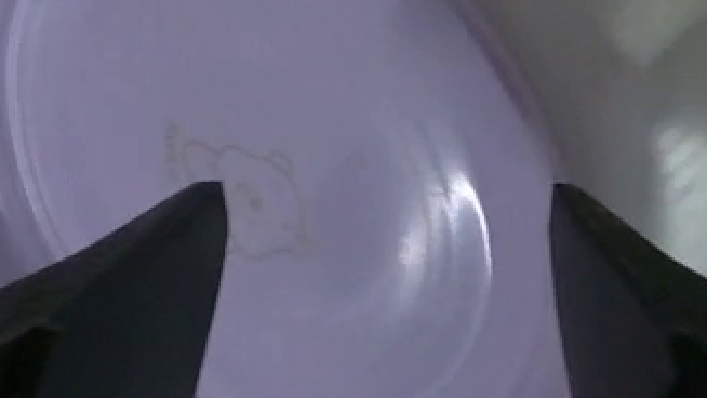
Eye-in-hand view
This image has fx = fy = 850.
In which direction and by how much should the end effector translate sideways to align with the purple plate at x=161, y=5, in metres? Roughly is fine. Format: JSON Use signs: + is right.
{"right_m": -0.06}
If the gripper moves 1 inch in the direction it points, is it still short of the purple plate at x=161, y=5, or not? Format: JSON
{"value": true}
